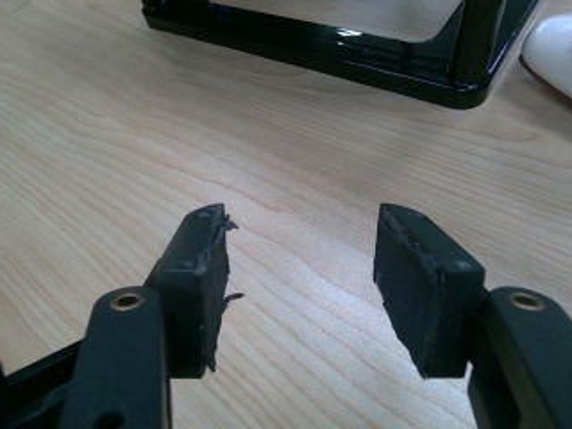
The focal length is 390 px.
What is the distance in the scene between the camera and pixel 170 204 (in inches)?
8.37

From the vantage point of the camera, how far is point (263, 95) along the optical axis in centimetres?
24.4

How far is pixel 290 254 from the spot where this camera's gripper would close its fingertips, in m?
0.07

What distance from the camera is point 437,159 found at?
0.19 metres

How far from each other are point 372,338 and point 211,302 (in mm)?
97

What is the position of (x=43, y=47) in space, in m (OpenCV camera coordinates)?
(-0.218, -0.151, 0.338)

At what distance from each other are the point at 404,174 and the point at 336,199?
0.116 feet

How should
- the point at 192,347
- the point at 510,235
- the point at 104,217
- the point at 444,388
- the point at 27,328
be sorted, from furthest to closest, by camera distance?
the point at 104,217, the point at 27,328, the point at 510,235, the point at 444,388, the point at 192,347

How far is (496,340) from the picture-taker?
0.215 feet

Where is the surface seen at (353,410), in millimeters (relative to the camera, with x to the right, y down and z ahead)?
(25, 72, 144)

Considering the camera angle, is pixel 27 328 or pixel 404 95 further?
pixel 404 95

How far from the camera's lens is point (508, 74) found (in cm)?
21.3

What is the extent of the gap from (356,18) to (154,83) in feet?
0.48

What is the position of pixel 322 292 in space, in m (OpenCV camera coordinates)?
(0.016, 0.034, 0.170)

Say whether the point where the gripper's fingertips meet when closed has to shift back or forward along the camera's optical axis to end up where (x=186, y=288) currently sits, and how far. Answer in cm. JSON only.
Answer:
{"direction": "back", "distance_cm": 4.2}

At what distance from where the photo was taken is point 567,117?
0.627 feet

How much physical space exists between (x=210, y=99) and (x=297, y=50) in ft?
0.21

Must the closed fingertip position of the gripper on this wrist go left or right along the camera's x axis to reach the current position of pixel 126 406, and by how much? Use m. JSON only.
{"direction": "left", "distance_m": 0.025}

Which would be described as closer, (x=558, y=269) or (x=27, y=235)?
(x=558, y=269)

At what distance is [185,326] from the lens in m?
0.07

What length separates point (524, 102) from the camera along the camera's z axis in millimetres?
201

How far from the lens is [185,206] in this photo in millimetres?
210

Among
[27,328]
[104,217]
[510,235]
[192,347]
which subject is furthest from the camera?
[104,217]

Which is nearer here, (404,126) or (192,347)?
(192,347)

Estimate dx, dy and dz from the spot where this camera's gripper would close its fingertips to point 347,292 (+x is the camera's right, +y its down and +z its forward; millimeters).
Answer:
(22, 27, 55)

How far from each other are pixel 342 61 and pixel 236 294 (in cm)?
14.8

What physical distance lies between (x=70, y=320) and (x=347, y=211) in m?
0.15
